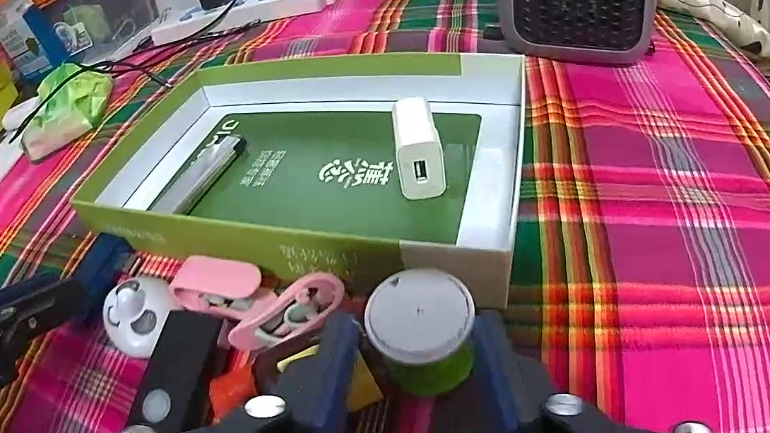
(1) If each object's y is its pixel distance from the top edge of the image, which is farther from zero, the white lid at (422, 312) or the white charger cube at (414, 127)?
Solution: The white lid.
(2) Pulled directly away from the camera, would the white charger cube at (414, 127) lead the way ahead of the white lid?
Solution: Yes.
